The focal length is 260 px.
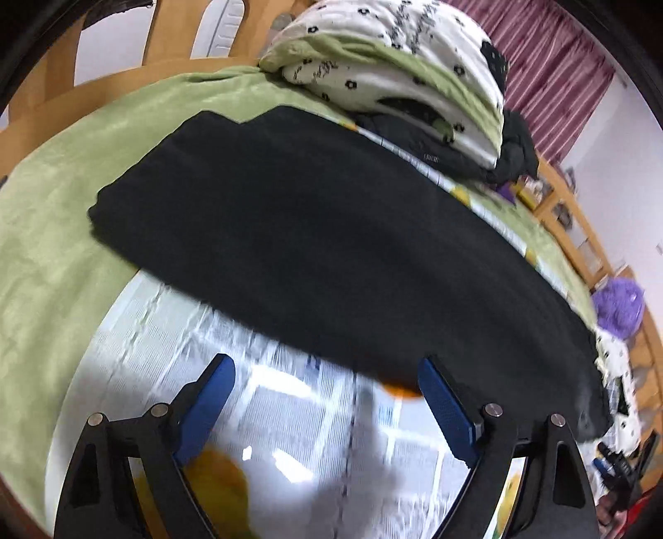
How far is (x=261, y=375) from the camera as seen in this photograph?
0.126 m

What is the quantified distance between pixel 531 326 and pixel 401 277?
21.2 cm

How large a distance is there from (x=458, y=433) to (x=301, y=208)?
0.166m

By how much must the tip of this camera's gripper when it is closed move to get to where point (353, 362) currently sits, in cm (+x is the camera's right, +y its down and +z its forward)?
(1.6, 1.0, 1.9)

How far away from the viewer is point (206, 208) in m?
0.149

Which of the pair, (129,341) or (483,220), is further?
(483,220)

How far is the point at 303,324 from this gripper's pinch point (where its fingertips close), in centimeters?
2.3

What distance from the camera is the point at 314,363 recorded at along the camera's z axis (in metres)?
0.143

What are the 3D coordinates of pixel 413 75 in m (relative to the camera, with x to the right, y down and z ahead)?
(0.172, -0.425, 0.357)

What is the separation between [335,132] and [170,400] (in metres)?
0.364

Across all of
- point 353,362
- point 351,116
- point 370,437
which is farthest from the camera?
point 351,116

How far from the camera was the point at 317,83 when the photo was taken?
0.438 metres

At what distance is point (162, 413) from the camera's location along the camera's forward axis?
6.5cm

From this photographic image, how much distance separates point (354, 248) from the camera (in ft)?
0.593

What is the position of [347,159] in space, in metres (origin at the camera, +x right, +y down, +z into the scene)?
(0.024, -0.156, 0.283)

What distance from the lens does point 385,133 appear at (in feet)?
1.383

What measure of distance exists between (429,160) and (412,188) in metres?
0.221

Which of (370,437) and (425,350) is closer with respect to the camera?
(370,437)

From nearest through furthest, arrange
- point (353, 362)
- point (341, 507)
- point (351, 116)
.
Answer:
point (341, 507), point (353, 362), point (351, 116)

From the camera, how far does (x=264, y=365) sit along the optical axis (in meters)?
0.130

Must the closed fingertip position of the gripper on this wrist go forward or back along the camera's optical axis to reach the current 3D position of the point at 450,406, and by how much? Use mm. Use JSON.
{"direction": "back", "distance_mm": 51}

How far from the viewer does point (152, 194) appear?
0.448 ft

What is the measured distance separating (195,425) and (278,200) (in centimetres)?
15.1

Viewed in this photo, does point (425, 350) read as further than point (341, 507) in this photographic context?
Yes

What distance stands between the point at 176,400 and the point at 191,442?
0.63 inches

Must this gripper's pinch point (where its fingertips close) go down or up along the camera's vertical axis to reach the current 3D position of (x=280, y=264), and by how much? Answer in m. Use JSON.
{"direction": "up", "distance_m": 0.049}

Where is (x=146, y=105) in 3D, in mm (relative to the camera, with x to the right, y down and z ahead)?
(-261, -264, 225)
